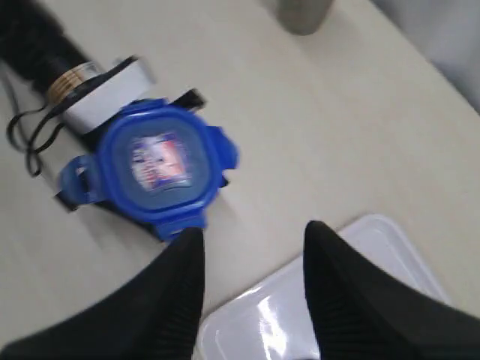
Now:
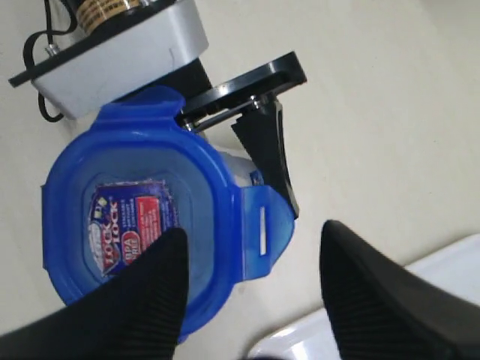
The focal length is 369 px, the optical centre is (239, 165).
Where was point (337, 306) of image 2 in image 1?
on the gripper
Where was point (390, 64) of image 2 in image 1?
[285, 92]
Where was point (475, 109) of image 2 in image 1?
[356, 117]
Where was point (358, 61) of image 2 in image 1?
[260, 93]
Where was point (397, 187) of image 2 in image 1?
[300, 184]
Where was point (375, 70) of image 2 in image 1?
[274, 98]
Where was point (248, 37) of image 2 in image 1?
[172, 86]
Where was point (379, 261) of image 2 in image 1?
on the gripper
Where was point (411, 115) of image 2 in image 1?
[305, 128]
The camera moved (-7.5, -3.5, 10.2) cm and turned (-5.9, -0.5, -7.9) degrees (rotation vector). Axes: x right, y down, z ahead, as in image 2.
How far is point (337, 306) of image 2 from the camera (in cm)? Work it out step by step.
Match in image 1: it moves with the camera, so can't triangulate
Estimated depth ~ 10.2 cm
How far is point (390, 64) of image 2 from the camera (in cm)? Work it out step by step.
Match in image 1: (285, 92)
Lens distortion: small
Corrected for the turn = (285, 92) rotated by (5.9, 0.5, 7.9) degrees = (302, 59)
Disparity in x = 302 - 390 = -88 px
Pixels from centre = 302 - 239 = 63 px
Depth = (focal length * move right - pixels from centre * move ahead) / disparity = (369 * (-7.5) - 63 * 10.2) / (-88) = (-2767.5 - 642.6) / (-88) = -3410.1 / (-88) = 38.8 cm
